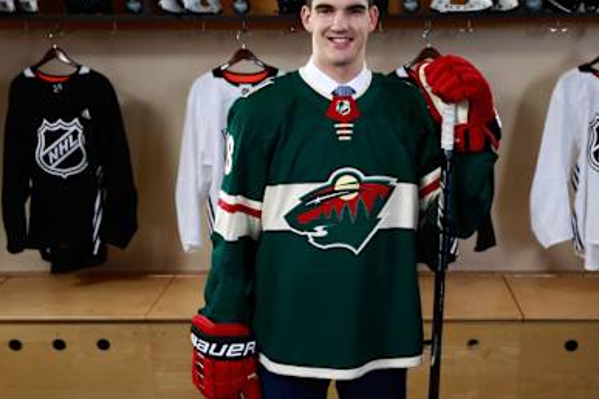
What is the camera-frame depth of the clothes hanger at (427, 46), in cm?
243.9
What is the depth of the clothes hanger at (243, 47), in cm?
236.5
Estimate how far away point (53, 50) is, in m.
2.412
